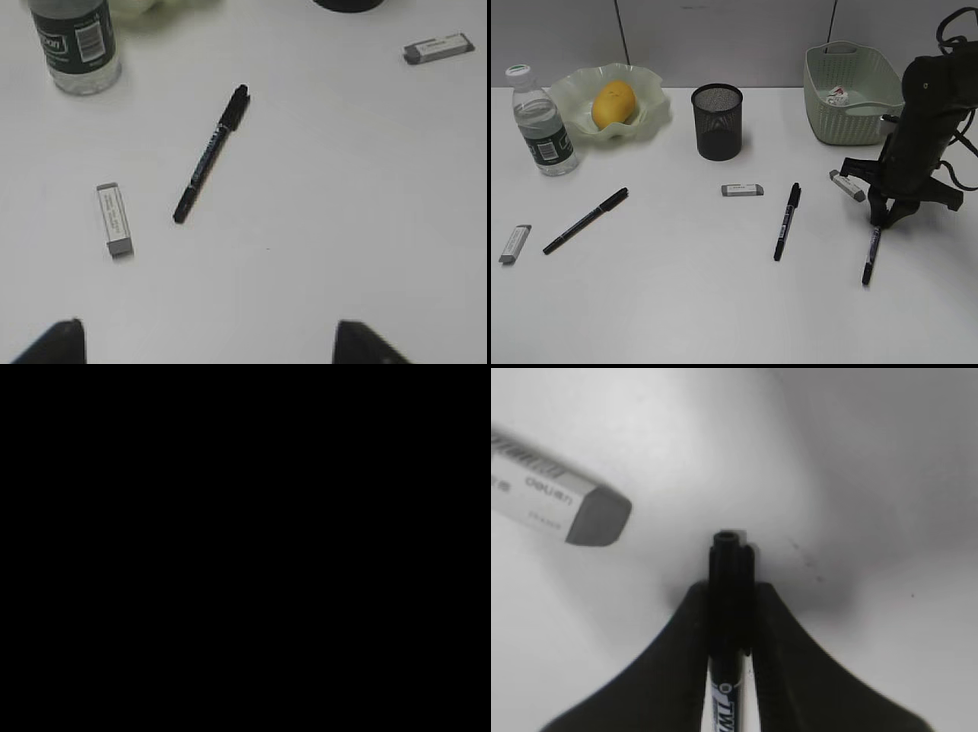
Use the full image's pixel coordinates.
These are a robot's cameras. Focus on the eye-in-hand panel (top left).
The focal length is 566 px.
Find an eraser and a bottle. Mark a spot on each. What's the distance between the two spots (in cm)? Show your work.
Eraser: pixel (115, 218), depth ≈ 38.0 cm
Bottle: pixel (69, 28), depth ≈ 40.9 cm
Gap in the image plane ≈ 14.1 cm
Depth gap = 40.9 - 38.0 = 2.9 cm
Total distance = √(gap in the image plane² + depth gap²) = √(14.1² + 2.9²) = 14.4 cm
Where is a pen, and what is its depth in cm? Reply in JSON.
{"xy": [212, 153], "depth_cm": 41.5}
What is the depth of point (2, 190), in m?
0.406
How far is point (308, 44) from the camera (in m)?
0.492
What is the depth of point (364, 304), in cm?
35.1
